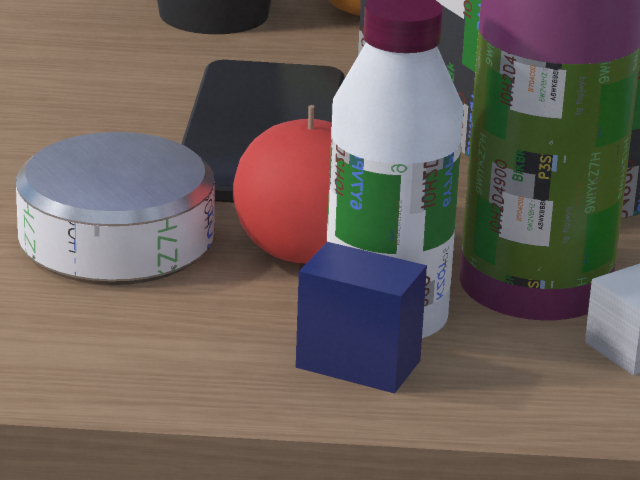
### In this picture, how far from the camera is the block located at <360, 316>?
[a] 10.5 inches
[b] 51.2 inches
[c] 17.8 inches
[d] 30.2 inches
d

### In this picture, how far from the camera is the bottle located at <399, 148>?
[a] 30.3 inches
[b] 57.9 inches
[c] 211.4 inches
[d] 110.6 inches
a

### Looking at this photo, what's the depth of the can located at <115, 208>?
[a] 32.6 inches
[b] 16.7 inches
a

### Measure the bottle located at <399, 148> to the spot at pixel <281, 437>, straight line.
[a] 8.5 inches
[b] 4.7 inches
[c] 15.2 inches
b

### From this vantage point, how far off is the spot at pixel <109, 87>?
[a] 40.3 inches
[b] 80.2 inches
[c] 20.2 inches
[d] 10.2 inches
a

### Which has more distance from the camera: the spot at pixel <463, 42> or the spot at pixel <560, 186>?
[a] the spot at pixel <560, 186>
[b] the spot at pixel <463, 42>
b

### The spot at pixel <281, 437> and the spot at pixel <45, 157>: which is further from the camera?
[a] the spot at pixel <281, 437>
[b] the spot at pixel <45, 157>
b

### What depth would a depth sensor at the camera report for the spot at pixel <153, 98>?
[a] 39.9 inches
[b] 58.1 inches
a

